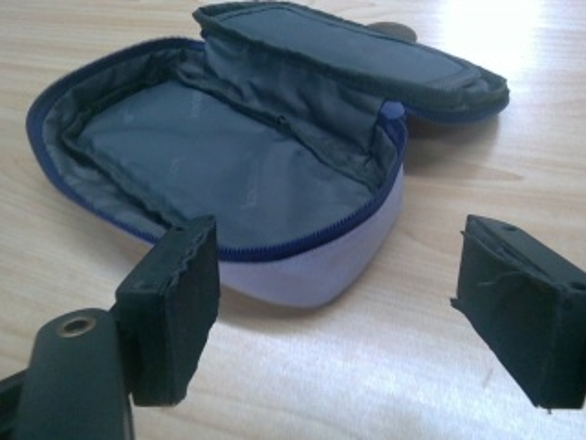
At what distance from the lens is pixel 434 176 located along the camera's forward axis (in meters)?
0.23

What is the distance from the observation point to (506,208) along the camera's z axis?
0.679 feet

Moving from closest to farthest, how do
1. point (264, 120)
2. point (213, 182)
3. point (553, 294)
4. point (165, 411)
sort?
1. point (553, 294)
2. point (165, 411)
3. point (213, 182)
4. point (264, 120)

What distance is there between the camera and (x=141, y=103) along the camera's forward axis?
0.929 feet

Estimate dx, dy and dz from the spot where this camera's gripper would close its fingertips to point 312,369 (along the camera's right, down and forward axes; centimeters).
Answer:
(-0.4, 5.7, 5.8)

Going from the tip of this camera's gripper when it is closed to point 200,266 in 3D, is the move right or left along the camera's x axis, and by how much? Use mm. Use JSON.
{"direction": "left", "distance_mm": 32}

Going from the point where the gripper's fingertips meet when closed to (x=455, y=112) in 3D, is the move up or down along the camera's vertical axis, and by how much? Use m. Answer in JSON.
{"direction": "up", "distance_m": 0.061}

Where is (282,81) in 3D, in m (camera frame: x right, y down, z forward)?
(-0.006, -0.088, 0.253)

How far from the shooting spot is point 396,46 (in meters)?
0.26

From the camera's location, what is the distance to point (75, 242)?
0.745 feet

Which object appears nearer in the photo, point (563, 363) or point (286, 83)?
point (563, 363)

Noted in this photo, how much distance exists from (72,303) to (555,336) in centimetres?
20.9

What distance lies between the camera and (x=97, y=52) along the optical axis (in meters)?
0.35

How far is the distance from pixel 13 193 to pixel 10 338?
104 millimetres

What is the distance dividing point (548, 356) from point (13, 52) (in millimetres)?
463

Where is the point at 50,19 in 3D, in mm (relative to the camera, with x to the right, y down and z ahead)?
(-244, -202, 405)

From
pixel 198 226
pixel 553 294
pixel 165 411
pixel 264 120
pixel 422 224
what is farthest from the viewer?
pixel 264 120

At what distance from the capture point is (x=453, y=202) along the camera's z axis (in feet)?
0.70

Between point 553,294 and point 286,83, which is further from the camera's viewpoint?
point 286,83

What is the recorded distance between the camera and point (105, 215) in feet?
0.61

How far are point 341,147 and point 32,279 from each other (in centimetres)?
18.4

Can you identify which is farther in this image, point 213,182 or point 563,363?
point 213,182

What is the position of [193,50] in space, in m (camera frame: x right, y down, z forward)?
(-0.072, -0.123, 0.291)

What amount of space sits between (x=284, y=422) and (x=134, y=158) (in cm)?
17.5

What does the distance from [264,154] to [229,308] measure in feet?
0.32

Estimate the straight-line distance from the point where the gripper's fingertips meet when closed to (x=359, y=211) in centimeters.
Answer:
5.0

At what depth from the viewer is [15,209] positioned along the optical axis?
0.813ft
